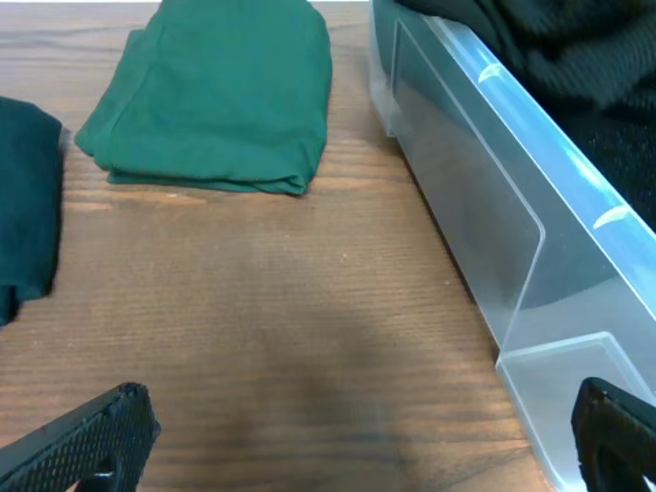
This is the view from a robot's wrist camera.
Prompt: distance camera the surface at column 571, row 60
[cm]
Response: It's roughly 22.8 centimeters from the lens.

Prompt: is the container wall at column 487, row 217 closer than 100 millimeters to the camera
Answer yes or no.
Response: no

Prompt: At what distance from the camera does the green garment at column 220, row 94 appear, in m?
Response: It's roughly 0.340 meters from the lens.

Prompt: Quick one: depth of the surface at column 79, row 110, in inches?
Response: The surface at column 79, row 110 sits about 14.9 inches away.

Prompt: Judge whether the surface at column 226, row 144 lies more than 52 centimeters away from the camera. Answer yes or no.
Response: no

